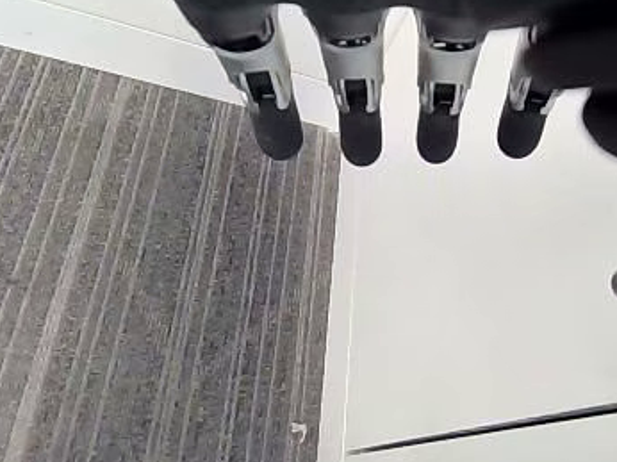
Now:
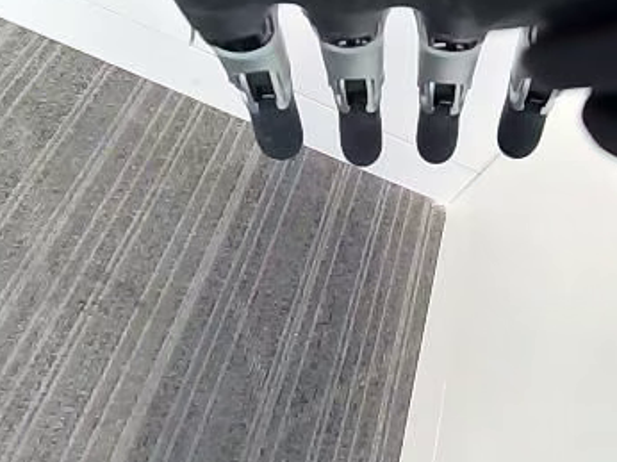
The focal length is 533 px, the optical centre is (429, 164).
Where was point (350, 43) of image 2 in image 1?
on the gripper
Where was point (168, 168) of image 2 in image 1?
[18, 133]
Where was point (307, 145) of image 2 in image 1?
[181, 89]
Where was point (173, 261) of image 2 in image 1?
[44, 232]
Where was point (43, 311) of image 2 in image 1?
out of view
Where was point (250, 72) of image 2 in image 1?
on the gripper
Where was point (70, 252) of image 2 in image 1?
out of view
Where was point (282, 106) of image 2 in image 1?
on the gripper
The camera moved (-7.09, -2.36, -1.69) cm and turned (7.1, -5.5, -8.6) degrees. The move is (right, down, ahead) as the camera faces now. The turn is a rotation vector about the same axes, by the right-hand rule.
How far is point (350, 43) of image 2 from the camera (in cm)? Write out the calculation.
Same point in image 1: it moves with the camera, so can't triangulate
Depth ≈ 12.9 cm
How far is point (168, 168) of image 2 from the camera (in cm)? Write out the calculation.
Same point in image 1: (18, 133)
Lens distortion: small
Corrected for the turn = (18, 133) rotated by (-7.1, 5.5, 8.6) degrees = (100, 146)
Disparity in x = 100 - 168 = -68 px
Pixels from centre = 100 - 429 = -329 px
Depth = (focal length · move right - pixels from centre · move ahead) / disparity = (533 · (-7.09) - (-329) · (-1.69)) / (-68) = (-3778.97 - 556.01) / (-68) = -4334.98 / (-68) = 63.7 cm
